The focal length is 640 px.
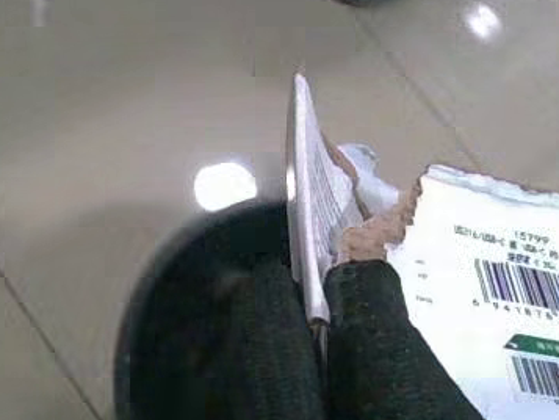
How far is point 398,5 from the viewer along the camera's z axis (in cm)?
85.0

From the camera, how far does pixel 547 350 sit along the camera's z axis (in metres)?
0.130

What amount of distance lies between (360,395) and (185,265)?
353 mm

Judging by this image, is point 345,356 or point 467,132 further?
point 467,132

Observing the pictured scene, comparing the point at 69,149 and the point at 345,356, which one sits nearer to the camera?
the point at 345,356

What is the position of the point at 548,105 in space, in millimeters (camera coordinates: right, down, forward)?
(362, -140, 871)

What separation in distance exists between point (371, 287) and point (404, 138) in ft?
2.358

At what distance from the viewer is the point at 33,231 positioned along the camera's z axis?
60.6 centimetres

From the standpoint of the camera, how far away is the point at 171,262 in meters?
0.398

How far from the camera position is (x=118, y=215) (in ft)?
2.094

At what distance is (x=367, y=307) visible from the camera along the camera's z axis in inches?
3.08

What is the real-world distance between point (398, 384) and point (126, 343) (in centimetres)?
32.8

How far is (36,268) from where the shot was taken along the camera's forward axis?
594 mm

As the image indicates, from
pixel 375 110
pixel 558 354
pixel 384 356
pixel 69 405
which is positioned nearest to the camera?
pixel 384 356

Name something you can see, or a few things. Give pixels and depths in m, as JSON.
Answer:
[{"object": "torn cardboard box", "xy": [537, 331], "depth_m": 0.133}]

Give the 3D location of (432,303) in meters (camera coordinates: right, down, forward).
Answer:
(0.031, 0.019, 0.130)

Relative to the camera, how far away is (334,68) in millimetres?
784

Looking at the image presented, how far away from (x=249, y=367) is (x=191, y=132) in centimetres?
64.5
